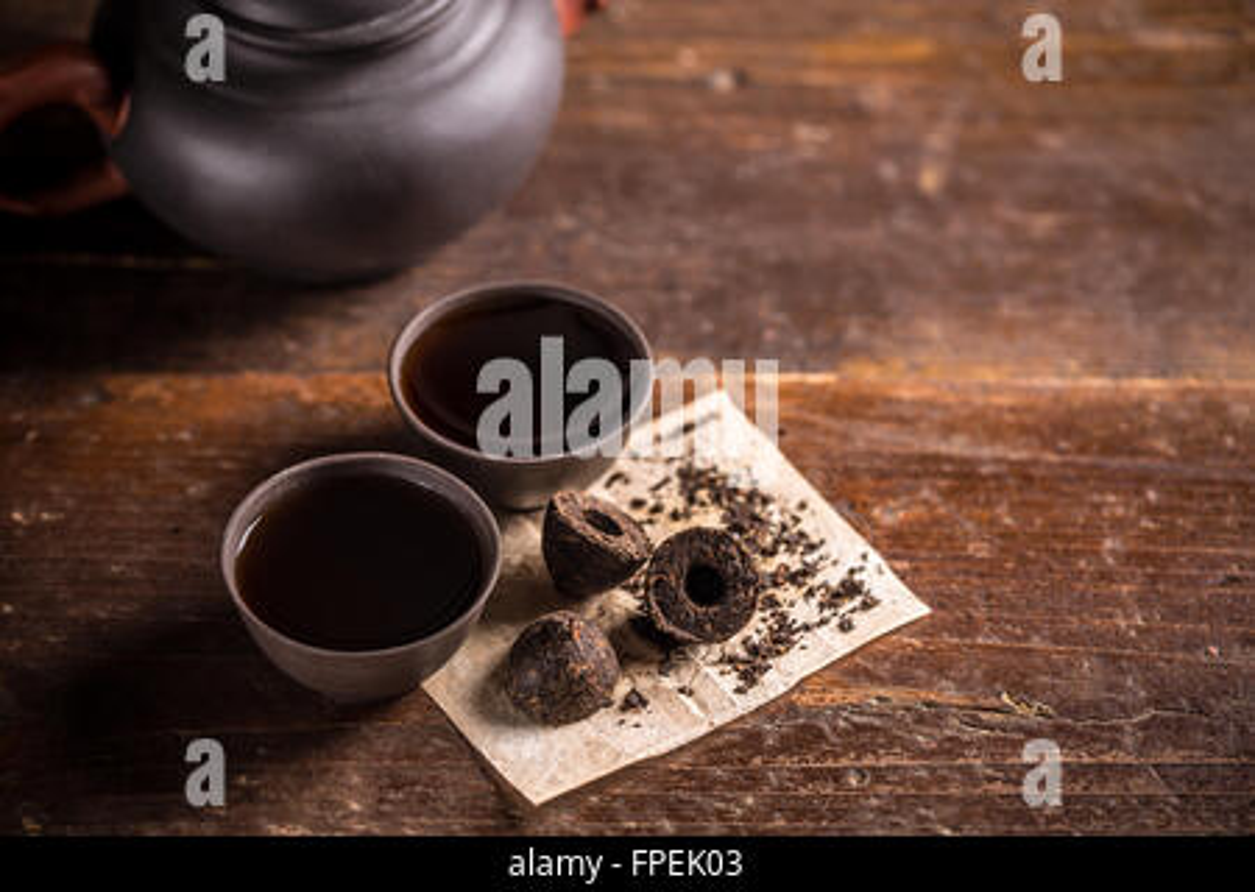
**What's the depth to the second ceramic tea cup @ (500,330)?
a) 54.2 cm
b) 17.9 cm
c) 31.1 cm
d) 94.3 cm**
a

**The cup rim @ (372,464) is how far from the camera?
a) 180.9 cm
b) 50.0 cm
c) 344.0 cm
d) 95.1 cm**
b

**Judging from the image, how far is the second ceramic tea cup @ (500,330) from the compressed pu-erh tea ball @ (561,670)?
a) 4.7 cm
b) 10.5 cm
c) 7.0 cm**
b

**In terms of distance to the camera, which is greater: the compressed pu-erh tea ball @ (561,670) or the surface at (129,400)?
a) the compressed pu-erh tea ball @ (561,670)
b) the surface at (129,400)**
b

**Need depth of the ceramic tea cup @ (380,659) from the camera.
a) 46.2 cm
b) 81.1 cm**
a

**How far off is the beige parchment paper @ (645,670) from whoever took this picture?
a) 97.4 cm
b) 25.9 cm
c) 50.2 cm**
c

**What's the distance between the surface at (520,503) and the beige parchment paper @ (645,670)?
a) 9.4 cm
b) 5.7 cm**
b

